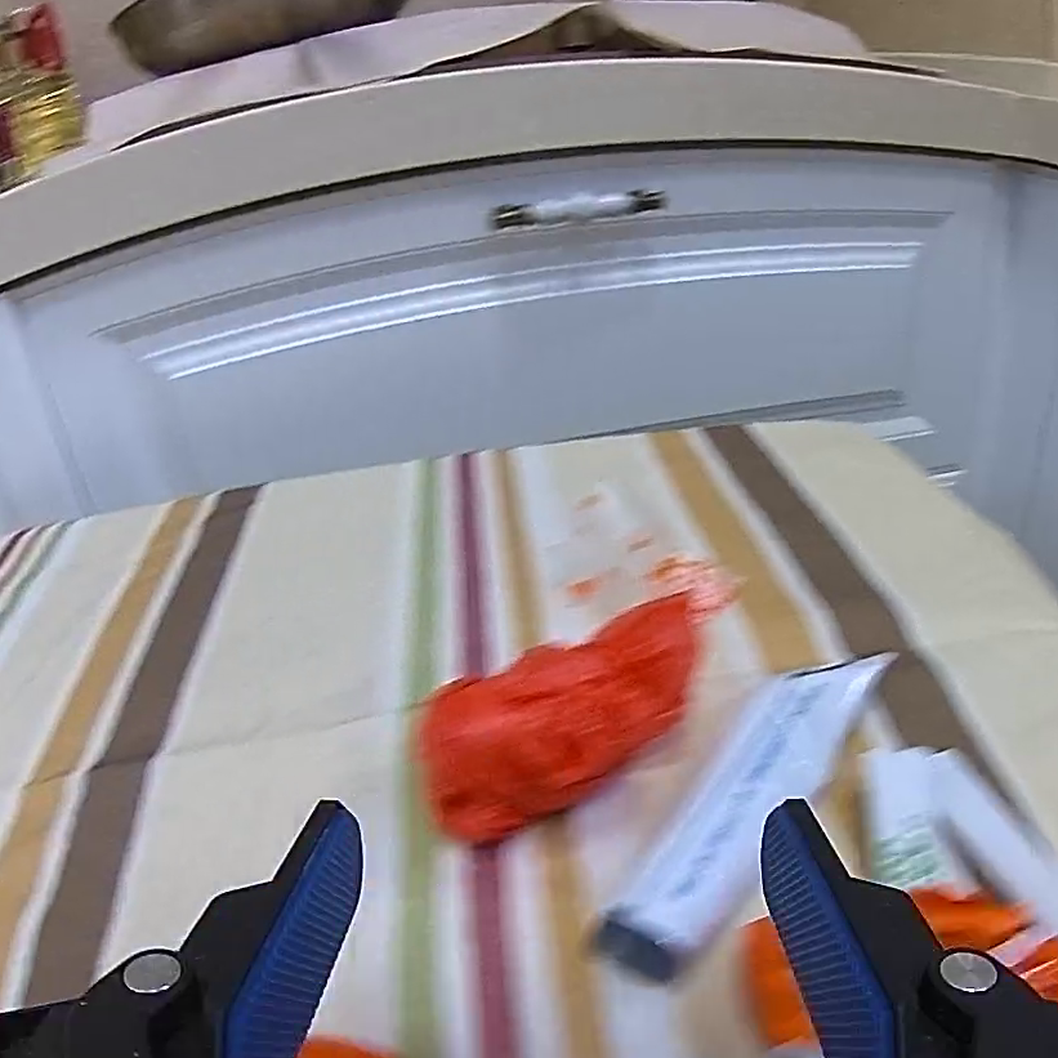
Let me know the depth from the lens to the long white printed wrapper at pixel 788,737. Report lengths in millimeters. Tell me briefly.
I'd say 227 millimeters.
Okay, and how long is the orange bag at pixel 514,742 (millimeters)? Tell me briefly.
About 84 millimeters, I think.
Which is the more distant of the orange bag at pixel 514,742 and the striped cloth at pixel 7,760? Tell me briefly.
My answer is the striped cloth.
